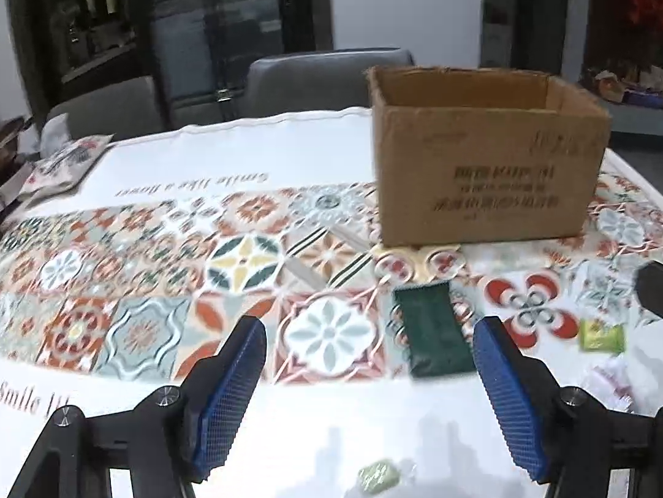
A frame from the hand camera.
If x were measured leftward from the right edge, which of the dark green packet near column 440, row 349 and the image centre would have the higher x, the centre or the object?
The centre.
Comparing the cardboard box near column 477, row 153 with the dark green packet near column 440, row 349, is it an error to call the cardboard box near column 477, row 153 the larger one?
No.
